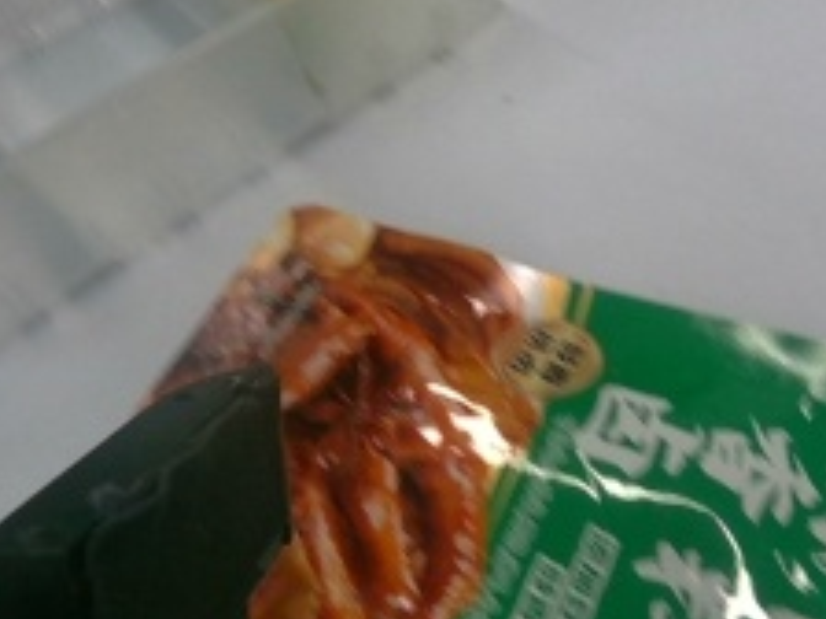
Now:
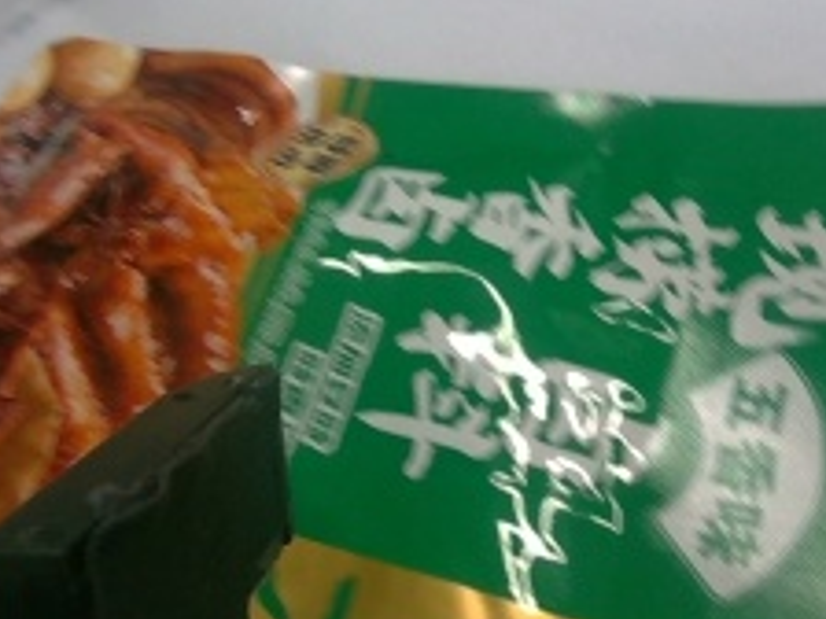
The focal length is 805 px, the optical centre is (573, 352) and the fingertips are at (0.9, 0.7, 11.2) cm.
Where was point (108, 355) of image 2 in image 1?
[364, 542]
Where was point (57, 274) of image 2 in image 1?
[312, 451]
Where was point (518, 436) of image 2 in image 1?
out of view
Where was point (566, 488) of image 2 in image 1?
out of view
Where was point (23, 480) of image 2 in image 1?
out of view
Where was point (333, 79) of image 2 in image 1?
[557, 282]
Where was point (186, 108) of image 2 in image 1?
[420, 292]
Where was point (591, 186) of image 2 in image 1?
[806, 431]
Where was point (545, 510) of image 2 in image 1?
out of view
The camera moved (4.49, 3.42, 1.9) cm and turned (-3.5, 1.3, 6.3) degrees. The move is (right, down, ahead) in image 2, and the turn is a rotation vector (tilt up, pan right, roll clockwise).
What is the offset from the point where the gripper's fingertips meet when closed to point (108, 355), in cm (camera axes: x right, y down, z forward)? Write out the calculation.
Same point in image 1: (364, 542)
Lens distortion: small
Without the rotation = (364, 542) rotated by (3.5, -1.3, -6.3) degrees = (367, 514)
Shift in x = 367 - 108 = 259 px
Pixels from centre = 367 - 573 = -206 px
Depth = (focal length × move right - pixels from centre × move ahead) / shift = (805 × 4.49 - (-206) × 1.9) / 259 = (3614.45 - (-391.4)) / 259 = 4005.85 / 259 = 15.5 cm
Right of the camera = (x - centre x) × depth / focal length = (108 - 573) × 15.5 / 805 = -9.0 cm
Down from the camera = (y - centre y) × depth / focal length = (355 - 352) × 15.5 / 805 = 0.1 cm
Offset = (right, down, depth) - fingertips = (-9.0, 0.1, 15.5) - (0.9, 0.7, 11.2) = (-9.9, -0.6, 4.3) cm
Is that point where the fingertips would close? no
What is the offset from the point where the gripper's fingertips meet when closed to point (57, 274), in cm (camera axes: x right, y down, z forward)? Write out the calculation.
Same point in image 1: (312, 451)
Lens distortion: small
Without the rotation = (312, 451) rotated by (3.5, -1.3, -6.3) degrees = (303, 431)
Shift in x = 303 - 57 = 246 px
Pixels from centre = 303 - 573 = -270 px
Depth = (focal length × move right - pixels from centre × move ahead) / shift = (805 × 4.49 - (-270) × 1.9) / 246 = (3614.45 - (-513)) / 246 = 4127.45 / 246 = 16.8 cm
Right of the camera = (x - centre x) × depth / focal length = (57 - 573) × 16.8 / 805 = -10.8 cm
Down from the camera = (y - centre y) × depth / focal length = (274 - 352) × 16.8 / 805 = -1.6 cm
Offset = (right, down, depth) - fingertips = (-10.8, -1.6, 16.8) - (0.9, 0.7, 11.2) = (-11.7, -2.3, 5.6) cm
Is that point where the fingertips would close? no
